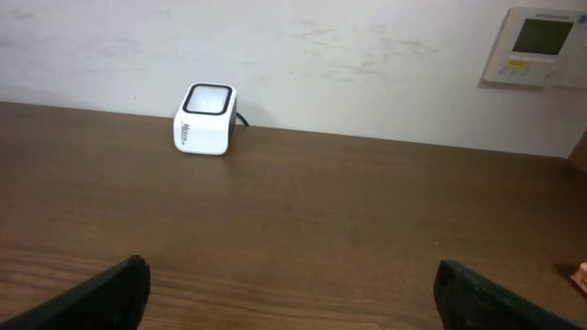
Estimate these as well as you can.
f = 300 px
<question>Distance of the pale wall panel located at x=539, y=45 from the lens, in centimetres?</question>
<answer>It's about 51.0 centimetres away.</answer>
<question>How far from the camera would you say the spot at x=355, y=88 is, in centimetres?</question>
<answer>Somewhere near 57.8 centimetres.</answer>
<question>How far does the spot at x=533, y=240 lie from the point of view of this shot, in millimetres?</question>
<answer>It's about 381 millimetres away.</answer>
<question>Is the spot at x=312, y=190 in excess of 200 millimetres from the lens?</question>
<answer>yes</answer>
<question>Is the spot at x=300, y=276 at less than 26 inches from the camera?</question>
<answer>yes</answer>
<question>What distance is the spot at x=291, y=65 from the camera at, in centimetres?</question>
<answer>Roughly 56.5 centimetres from the viewpoint.</answer>
